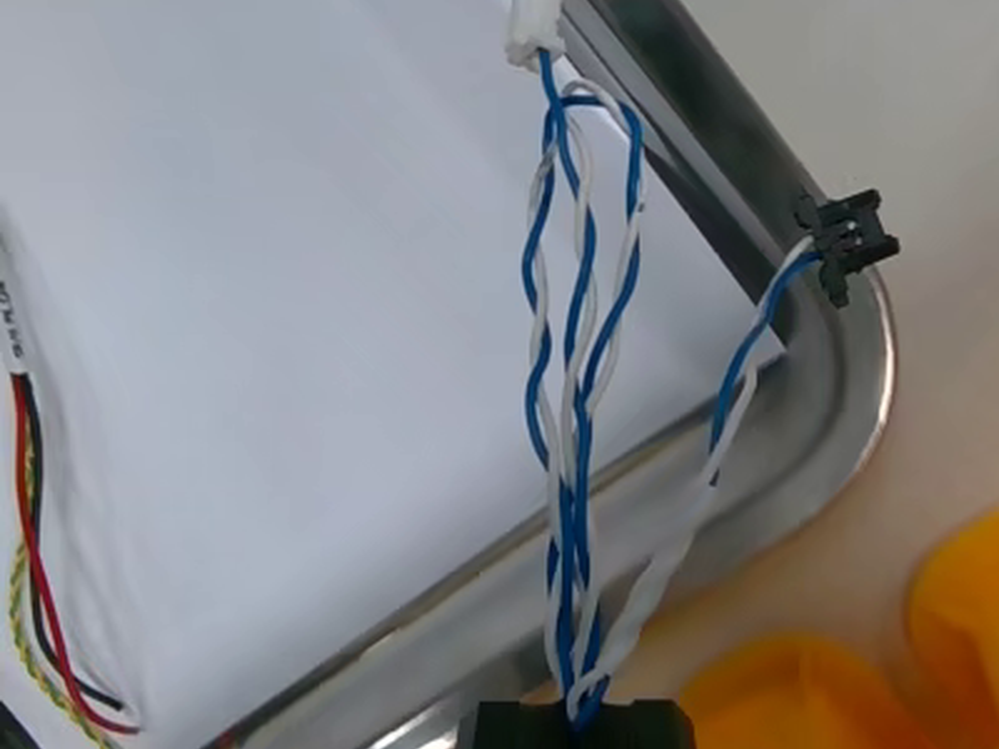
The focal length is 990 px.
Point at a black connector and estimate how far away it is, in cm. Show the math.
Pixel: (847, 238)
Opposite edges: (817, 252), (880, 228)
Apparent span = sqrt((880 - 817)^2 + (252 - 228)^2) = 67 px
Real span: about 1.2 cm
Depth = focal length * real span / apparent span = 990 * 1.2 / 67 = 17.7 cm
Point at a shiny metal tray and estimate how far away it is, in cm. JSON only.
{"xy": [405, 692], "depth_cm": 20.8}
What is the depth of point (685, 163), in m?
0.19
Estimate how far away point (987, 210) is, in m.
0.20
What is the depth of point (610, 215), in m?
0.20
